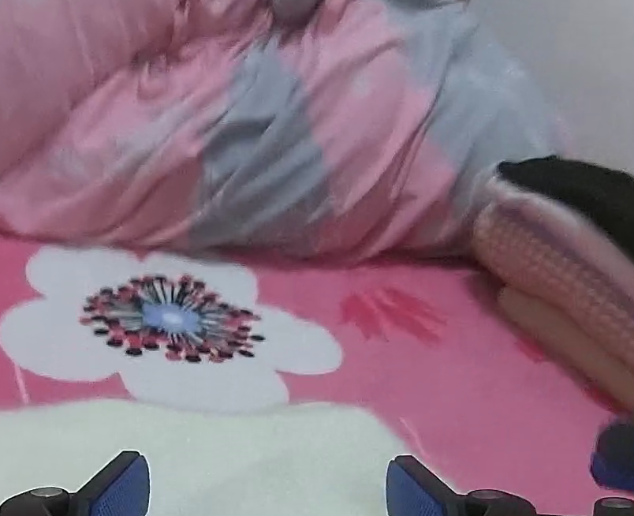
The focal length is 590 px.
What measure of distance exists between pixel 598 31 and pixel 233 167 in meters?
1.504

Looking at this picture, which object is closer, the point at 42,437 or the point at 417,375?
the point at 42,437

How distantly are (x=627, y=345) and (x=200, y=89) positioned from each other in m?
0.445

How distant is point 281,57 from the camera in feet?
1.955

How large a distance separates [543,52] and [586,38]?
17.2 centimetres

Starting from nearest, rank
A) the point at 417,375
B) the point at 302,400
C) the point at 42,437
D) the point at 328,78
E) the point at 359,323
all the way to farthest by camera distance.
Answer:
the point at 42,437 < the point at 302,400 < the point at 417,375 < the point at 359,323 < the point at 328,78

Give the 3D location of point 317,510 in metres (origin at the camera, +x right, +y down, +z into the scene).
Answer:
(0.001, 0.087, 0.192)

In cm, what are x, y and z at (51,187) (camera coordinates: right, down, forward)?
(-22.4, -6.5, 46.7)

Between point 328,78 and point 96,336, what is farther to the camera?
point 328,78

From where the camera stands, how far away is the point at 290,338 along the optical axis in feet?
1.435

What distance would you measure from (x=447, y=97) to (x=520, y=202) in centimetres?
19.5

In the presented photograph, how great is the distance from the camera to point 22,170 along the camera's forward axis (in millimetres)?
466

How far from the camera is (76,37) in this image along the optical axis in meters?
0.480

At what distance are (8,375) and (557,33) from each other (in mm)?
1829

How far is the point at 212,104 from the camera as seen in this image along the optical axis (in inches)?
20.39

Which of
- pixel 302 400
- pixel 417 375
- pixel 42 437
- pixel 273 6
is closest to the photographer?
pixel 42 437

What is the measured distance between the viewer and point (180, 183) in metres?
0.489

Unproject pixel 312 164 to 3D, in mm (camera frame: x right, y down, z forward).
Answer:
(-3, -84, 529)

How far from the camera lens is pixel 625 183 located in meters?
0.570

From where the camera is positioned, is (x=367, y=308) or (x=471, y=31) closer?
(x=367, y=308)

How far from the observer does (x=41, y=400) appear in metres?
0.298

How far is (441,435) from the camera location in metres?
0.359

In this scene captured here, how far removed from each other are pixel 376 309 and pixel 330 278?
60mm
